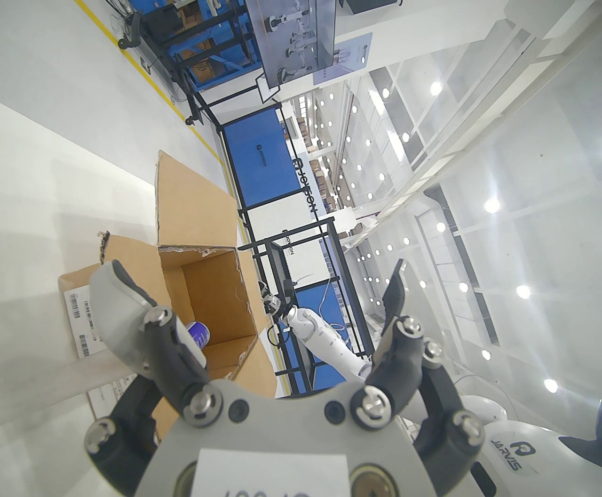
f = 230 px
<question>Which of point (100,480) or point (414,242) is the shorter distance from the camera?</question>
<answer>Point (100,480).</answer>
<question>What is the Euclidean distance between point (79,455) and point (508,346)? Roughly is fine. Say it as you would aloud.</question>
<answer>Six hundred seven centimetres.</answer>
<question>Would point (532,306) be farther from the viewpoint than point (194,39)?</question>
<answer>Yes.</answer>
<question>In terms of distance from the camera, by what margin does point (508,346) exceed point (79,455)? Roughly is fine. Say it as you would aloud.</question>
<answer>Three hundred seventy-eight centimetres.</answer>
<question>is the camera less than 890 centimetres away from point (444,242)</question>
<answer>Yes.</answer>
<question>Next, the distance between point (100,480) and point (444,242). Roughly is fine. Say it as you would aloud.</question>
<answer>Five hundred eighty-two centimetres.</answer>
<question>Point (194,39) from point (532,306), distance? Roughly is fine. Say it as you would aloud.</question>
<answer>Six hundred twenty-four centimetres.</answer>
